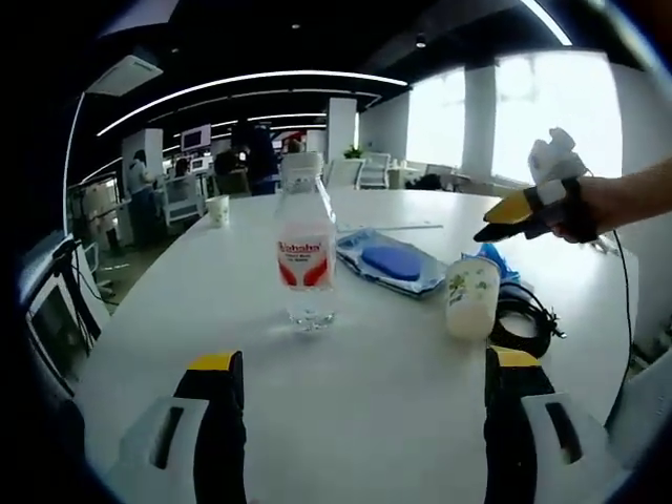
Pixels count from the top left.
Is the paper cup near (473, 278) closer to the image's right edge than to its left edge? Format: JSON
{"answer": "yes"}

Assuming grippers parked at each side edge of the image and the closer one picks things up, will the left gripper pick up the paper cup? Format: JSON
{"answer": "no"}

